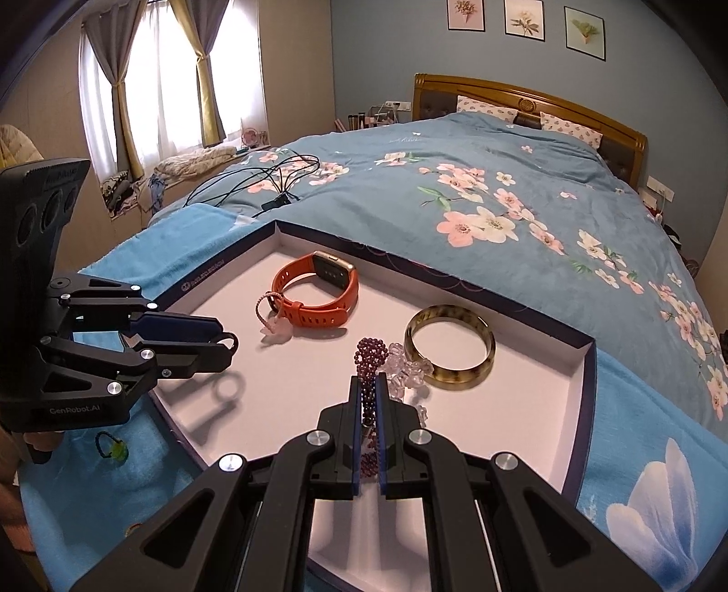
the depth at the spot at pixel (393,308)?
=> Depth: 20.7 centimeters.
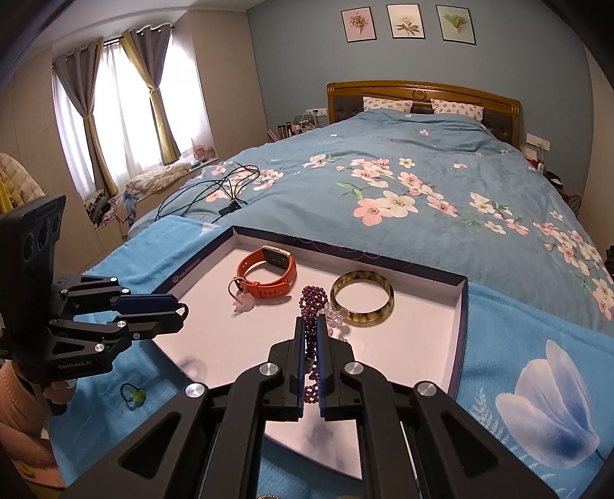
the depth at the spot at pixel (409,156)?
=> Depth: 74.2 centimeters.
